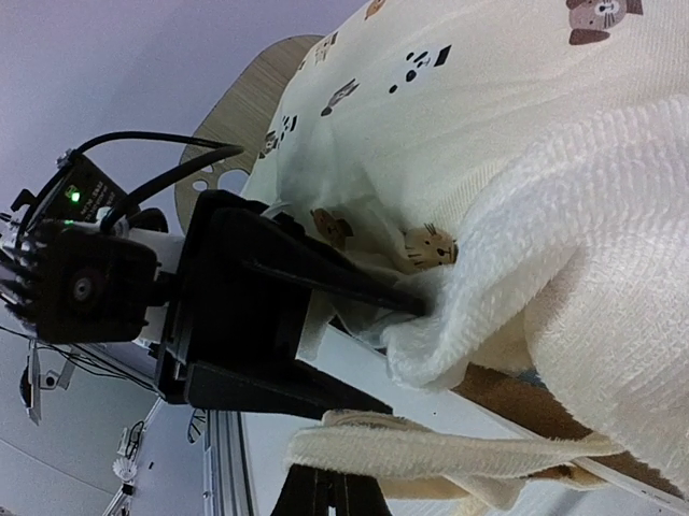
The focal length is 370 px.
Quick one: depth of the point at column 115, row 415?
Around 0.944 m
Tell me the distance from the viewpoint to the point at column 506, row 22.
Around 0.109 m
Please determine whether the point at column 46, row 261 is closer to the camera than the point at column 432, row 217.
Yes
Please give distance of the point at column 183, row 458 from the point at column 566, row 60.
Around 0.717 m
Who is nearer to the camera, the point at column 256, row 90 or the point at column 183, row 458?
The point at column 256, row 90
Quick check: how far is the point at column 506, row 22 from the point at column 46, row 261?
Around 0.173 m
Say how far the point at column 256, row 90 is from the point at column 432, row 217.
Around 0.383 m
